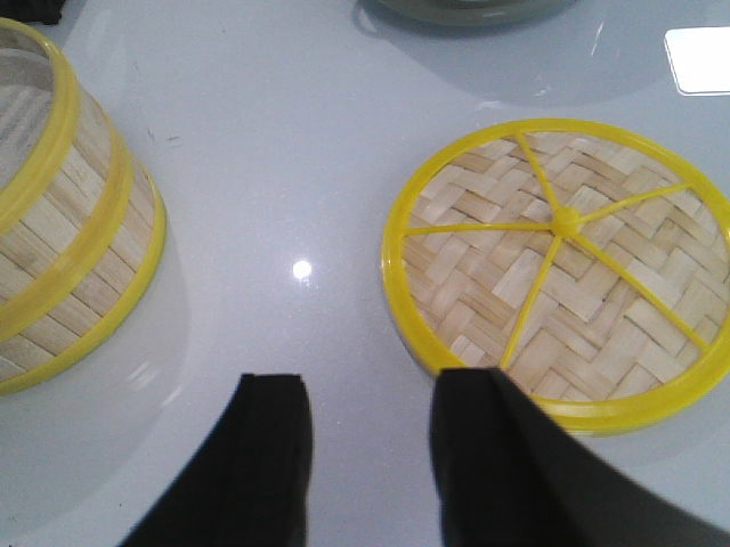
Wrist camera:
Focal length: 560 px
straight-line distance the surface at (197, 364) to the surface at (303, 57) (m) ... 0.291
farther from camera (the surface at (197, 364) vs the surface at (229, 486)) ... surface at (197, 364)
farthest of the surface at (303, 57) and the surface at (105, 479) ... surface at (303, 57)
